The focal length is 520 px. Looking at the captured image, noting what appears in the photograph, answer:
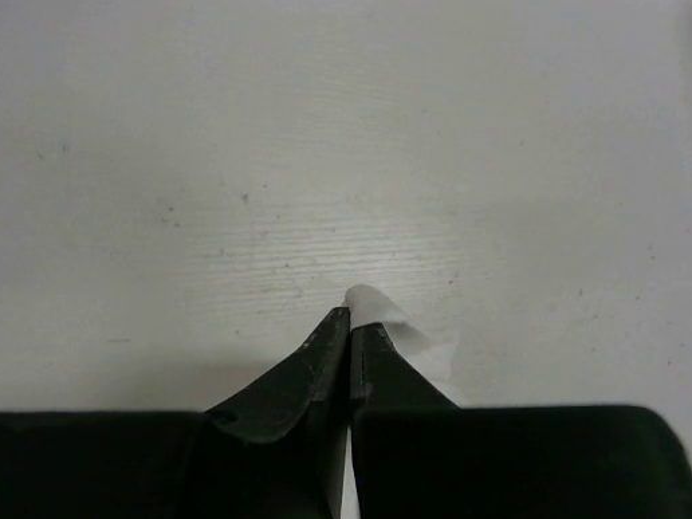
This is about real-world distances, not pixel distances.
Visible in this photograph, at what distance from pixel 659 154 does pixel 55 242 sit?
0.418 meters

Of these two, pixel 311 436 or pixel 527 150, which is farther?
pixel 527 150

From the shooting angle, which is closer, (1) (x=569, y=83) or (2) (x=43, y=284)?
(2) (x=43, y=284)

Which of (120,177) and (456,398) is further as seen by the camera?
(456,398)

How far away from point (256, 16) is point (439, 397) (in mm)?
287

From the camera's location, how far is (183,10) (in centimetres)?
29.6

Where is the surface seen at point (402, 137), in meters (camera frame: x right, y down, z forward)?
(0.036, -0.077, 0.328)

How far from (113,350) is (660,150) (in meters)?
0.409

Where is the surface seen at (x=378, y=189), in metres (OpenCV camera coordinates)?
(0.020, -0.042, 0.319)

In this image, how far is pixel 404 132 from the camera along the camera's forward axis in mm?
329

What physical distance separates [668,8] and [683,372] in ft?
0.976

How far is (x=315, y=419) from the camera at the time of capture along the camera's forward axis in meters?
0.074

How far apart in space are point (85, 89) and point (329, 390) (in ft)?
0.832

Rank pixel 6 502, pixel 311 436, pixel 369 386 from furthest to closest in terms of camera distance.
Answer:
pixel 369 386 > pixel 311 436 > pixel 6 502

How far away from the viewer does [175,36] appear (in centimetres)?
29.2

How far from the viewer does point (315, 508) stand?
6.8 centimetres

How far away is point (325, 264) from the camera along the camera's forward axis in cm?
30.2

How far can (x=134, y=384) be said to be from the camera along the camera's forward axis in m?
0.264

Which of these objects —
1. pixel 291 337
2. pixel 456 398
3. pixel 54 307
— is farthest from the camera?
pixel 456 398

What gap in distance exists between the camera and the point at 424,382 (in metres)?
0.089

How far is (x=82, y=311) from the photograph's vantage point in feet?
0.858

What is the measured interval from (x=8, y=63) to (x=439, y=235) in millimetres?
249

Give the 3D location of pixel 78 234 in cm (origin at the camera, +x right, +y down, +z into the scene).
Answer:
(-13.3, -1.3, 26.5)
